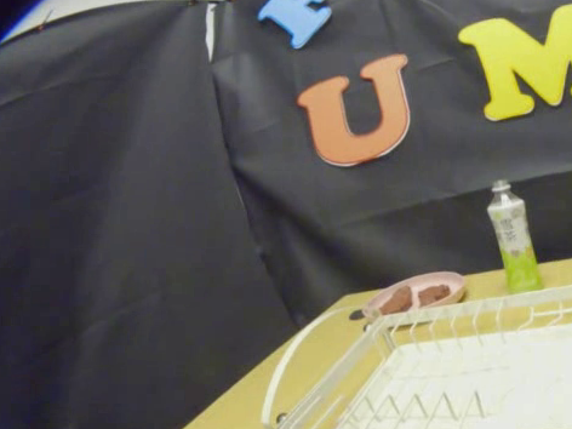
Is the spot at pixel (278, 325) or is the green tube at (514, 236) the farther one from the camera?
The spot at pixel (278, 325).
Measure the spot at pixel (365, 369) to the green tube at (514, 236), straight line. Report lengths in inches. No need to be exact. Don't use digits.
Thirteen inches.
The spot at pixel (468, 119) is how far from the spot at pixel (255, 66)? Report lengths in inches. No need to be exact. Don't use digits.
Twenty-seven inches.
Straight-line distance, the spot at pixel (278, 325) to the spot at pixel (393, 46)? Report lengths in inches. No need to be exact. Don't use digits.
Thirty-four inches.
Along the optical axis, what's the offset from the spot at pixel (393, 46) to the spot at pixel (255, 66)? Report lengths in inches. No need to be exact. Don't use digits.
Nine inches.
